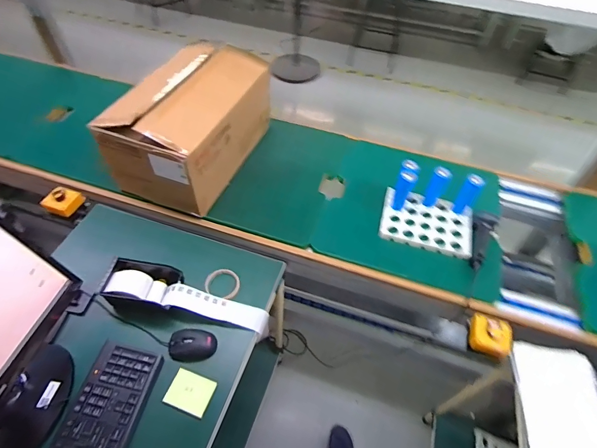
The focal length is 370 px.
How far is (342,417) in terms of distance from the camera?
1.375 meters

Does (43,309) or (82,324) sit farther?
(82,324)

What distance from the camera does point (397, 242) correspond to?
1013mm

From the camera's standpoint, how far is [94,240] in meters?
1.074

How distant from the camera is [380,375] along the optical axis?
4.523 feet

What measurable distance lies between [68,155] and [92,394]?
156.4 cm

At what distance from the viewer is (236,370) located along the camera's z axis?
828 mm

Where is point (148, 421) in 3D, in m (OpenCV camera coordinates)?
(-0.311, 0.409, 0.757)

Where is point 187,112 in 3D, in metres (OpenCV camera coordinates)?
(-0.315, -0.317, 1.042)

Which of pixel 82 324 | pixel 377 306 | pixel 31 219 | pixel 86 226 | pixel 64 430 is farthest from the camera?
pixel 31 219

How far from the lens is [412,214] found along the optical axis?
105.9 cm

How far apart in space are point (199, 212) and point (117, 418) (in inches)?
20.50

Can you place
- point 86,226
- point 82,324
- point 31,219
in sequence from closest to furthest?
1. point 82,324
2. point 86,226
3. point 31,219

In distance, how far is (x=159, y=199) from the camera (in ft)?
3.642

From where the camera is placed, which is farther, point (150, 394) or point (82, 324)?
point (82, 324)

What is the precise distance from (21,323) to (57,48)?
126.1cm

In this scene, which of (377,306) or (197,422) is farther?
(377,306)

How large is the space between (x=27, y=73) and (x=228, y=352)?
1.632m

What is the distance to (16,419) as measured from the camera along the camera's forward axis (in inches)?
30.24

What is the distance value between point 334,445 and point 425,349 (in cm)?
50.4

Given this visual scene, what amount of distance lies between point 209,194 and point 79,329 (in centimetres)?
46.8

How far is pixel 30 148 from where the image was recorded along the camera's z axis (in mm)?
1846

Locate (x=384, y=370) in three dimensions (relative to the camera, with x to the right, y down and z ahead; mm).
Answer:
(321, 549, 1369)
